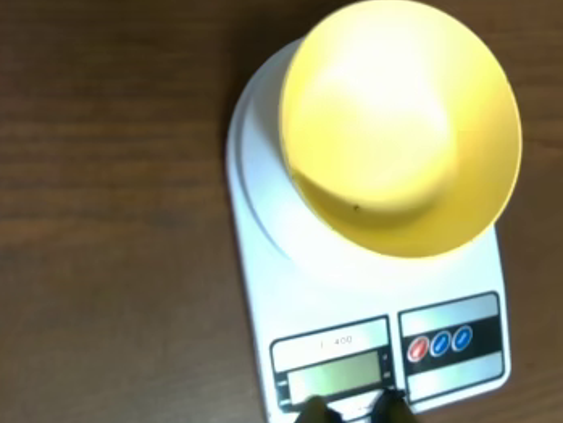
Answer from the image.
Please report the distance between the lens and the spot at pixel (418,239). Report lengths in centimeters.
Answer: 24.9
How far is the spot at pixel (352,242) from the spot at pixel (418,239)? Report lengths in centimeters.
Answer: 4.6
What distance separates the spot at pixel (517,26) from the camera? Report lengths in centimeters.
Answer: 34.9
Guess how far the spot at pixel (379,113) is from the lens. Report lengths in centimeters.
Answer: 27.0
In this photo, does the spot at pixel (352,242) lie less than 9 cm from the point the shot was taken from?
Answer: no
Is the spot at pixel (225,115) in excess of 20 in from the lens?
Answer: no
